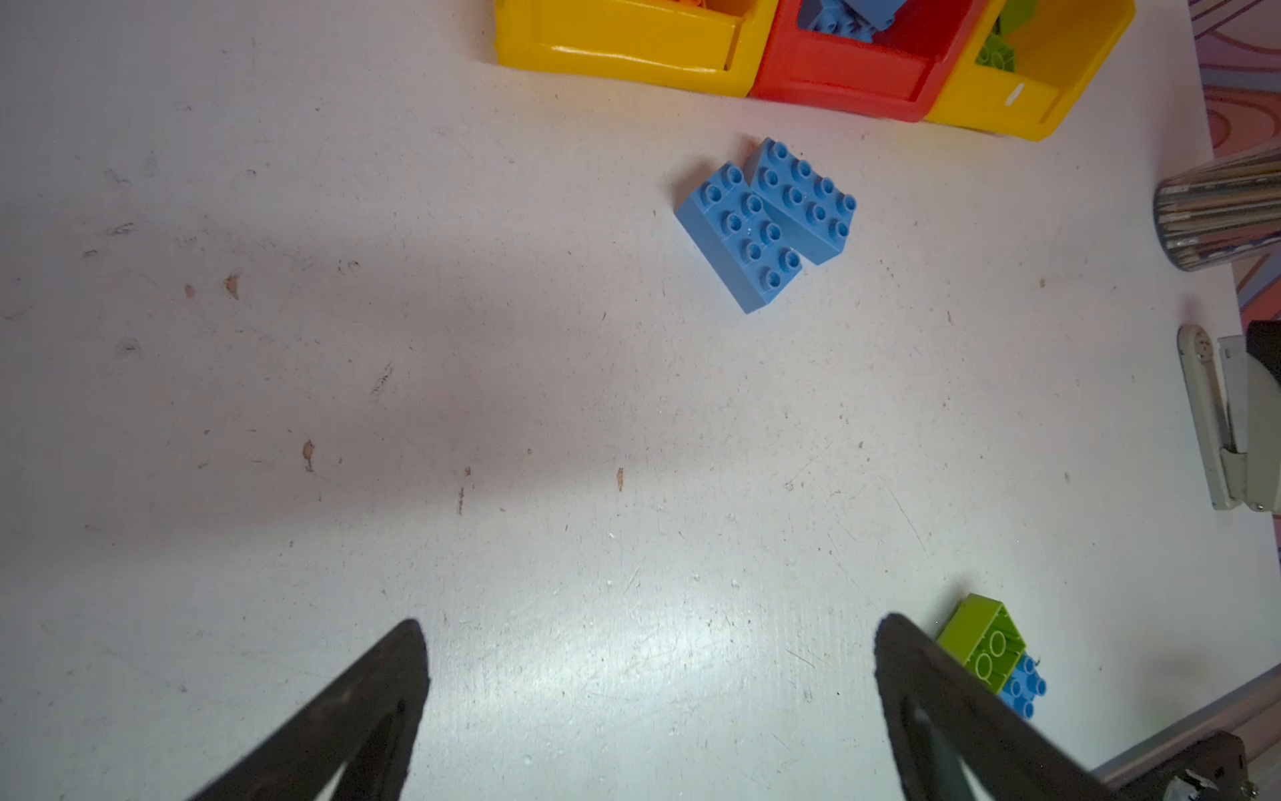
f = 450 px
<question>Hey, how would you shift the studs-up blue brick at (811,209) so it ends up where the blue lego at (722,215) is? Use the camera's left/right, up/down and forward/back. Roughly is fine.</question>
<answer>left by 49 mm; down by 8 mm; back by 15 mm</answer>
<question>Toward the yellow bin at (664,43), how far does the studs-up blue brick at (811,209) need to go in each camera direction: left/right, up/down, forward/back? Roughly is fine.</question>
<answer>left by 79 mm; up by 54 mm; back by 38 mm</answer>
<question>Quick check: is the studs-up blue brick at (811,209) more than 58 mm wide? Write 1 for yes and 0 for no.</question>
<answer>0</answer>
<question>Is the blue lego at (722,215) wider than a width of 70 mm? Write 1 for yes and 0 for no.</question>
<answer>0</answer>
